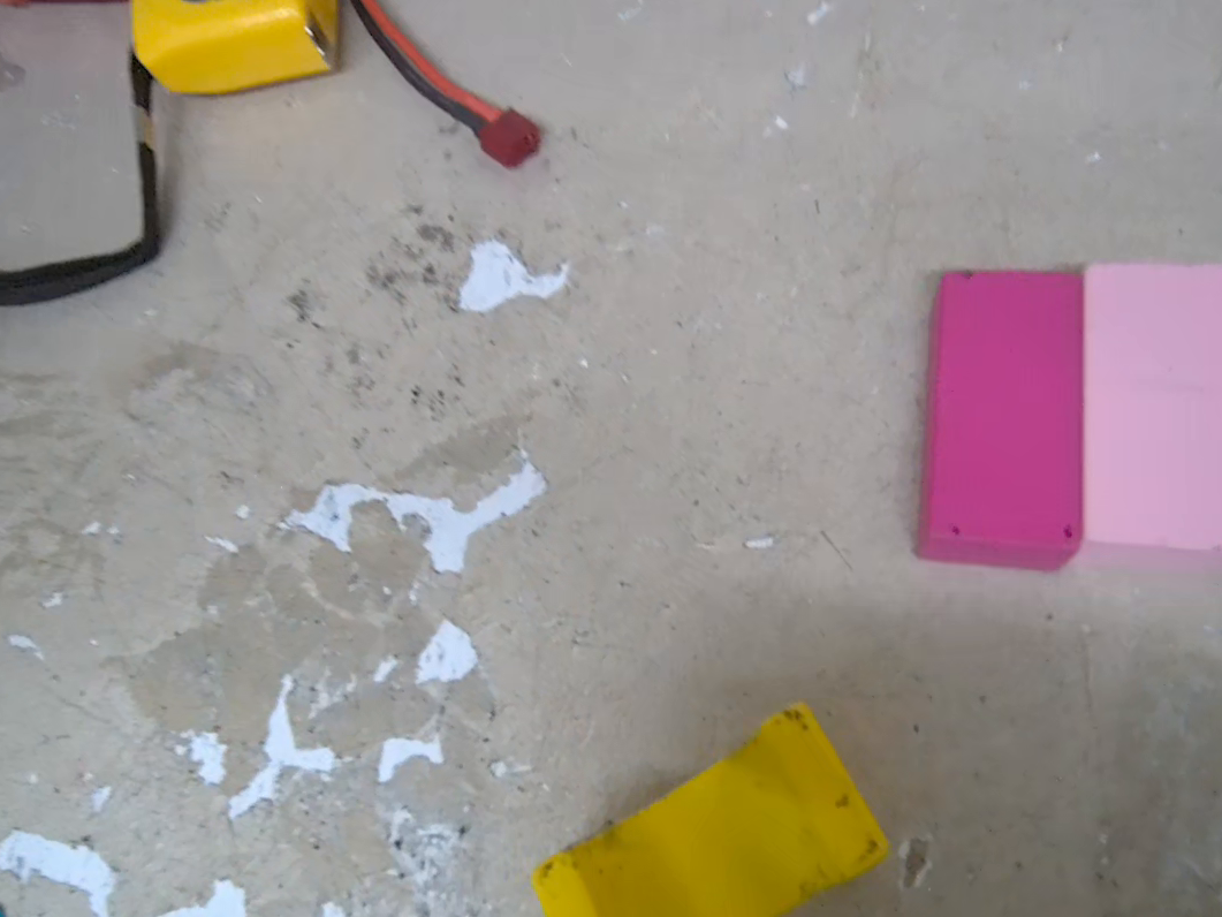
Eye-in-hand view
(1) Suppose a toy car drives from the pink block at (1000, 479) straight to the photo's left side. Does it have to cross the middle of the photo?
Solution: Yes.
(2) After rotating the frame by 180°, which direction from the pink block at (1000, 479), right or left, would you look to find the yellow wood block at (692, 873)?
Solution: Right.
